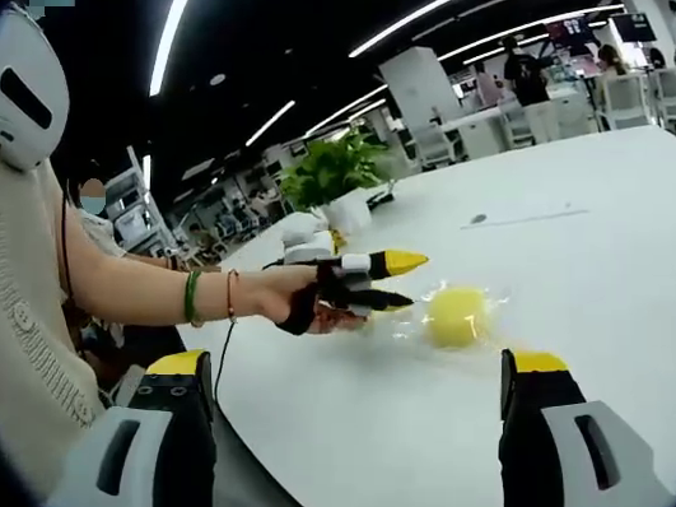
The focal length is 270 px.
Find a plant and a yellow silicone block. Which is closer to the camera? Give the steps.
Plant: pixel (338, 167), depth: about 81.3 cm
Yellow silicone block: pixel (457, 311), depth: about 29.9 cm
Depths: 29.9 < 81.3
Answer: yellow silicone block
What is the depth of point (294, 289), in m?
0.321
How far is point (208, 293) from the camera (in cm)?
28.3
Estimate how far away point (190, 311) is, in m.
0.272
